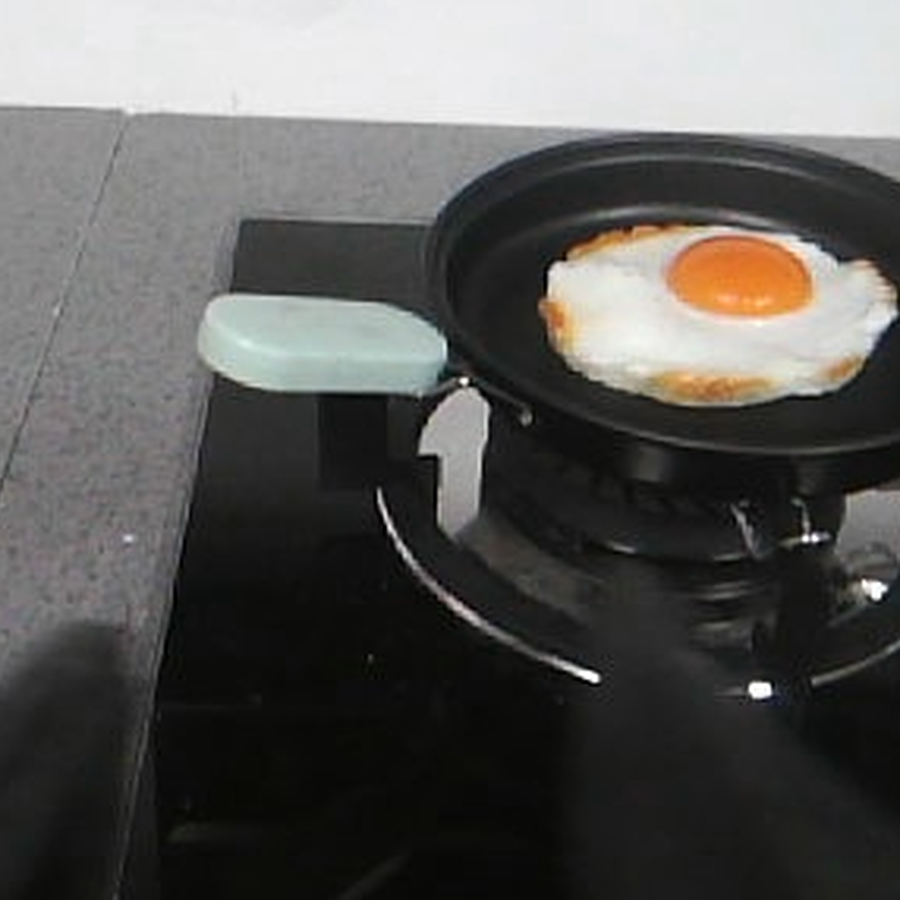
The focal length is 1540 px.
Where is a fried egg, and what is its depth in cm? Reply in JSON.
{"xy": [684, 313], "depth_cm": 43.9}
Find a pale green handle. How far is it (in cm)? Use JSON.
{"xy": [306, 344], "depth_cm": 35.1}
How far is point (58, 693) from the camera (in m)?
0.116
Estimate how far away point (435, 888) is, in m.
0.366
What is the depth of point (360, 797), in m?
0.387
